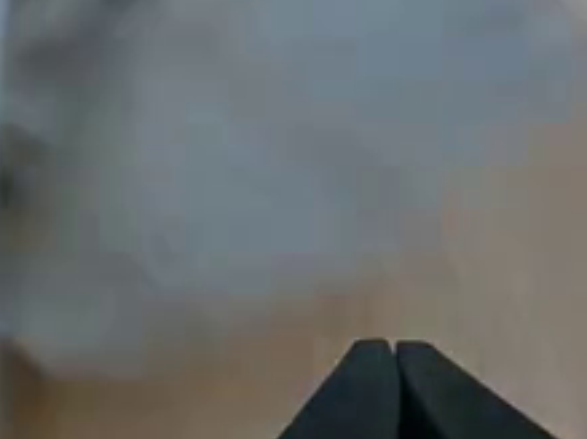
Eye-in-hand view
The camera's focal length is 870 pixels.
* **the towel at <127, 86> depth:** 0.31 m.
* **Distance (the point at <347, 127>, the towel at <127, 86>):** 0.08 m.
* **the point at <347, 127> depth from viewpoint:** 0.29 m.
* **camera-to-point at <462, 89> distance:** 0.30 m.
* **farther from viewpoint the point at <84, 73> vs the point at <89, 287>:** The point at <84, 73>.
